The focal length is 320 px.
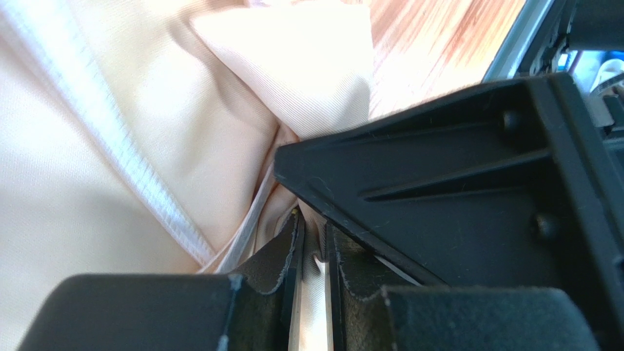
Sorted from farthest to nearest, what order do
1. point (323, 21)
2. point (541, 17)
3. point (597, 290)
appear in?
point (541, 17), point (323, 21), point (597, 290)

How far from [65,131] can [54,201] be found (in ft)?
0.066

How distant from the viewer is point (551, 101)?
0.077 metres

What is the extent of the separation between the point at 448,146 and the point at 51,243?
12.1 centimetres

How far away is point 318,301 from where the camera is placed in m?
0.135

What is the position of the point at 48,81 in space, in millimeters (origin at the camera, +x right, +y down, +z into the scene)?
(-69, -25, 81)

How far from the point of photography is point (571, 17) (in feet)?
1.046

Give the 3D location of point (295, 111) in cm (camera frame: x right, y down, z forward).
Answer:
(-0.8, -2.5, 11.8)

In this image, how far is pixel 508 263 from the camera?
0.254ft

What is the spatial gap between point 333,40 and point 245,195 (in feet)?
0.232

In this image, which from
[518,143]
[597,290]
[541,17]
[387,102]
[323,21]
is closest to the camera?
[597,290]

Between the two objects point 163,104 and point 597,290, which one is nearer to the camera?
point 597,290

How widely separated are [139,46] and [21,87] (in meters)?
0.031

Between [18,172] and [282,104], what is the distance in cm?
7.9

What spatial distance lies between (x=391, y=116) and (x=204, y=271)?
0.094 metres

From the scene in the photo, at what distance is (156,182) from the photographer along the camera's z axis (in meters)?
0.106

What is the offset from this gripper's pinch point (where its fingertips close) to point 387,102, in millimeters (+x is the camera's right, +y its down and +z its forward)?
(42, -63, 34)

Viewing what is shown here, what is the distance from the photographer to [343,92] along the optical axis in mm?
121

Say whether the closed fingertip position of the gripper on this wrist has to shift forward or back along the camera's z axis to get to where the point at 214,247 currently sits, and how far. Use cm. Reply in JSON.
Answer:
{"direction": "back", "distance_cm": 2.0}

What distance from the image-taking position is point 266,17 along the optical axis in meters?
0.112

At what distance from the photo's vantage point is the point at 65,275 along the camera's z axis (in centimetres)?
9.4

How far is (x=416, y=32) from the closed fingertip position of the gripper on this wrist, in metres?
0.124

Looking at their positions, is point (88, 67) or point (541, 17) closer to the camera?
point (88, 67)

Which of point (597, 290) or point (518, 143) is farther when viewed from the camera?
point (518, 143)

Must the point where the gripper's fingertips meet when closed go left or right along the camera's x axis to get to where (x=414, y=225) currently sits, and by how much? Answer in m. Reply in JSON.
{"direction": "right", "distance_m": 0.028}

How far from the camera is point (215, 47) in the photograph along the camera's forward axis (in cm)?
10.6

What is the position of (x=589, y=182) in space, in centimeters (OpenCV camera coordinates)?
(5.9, 0.1, 6.8)
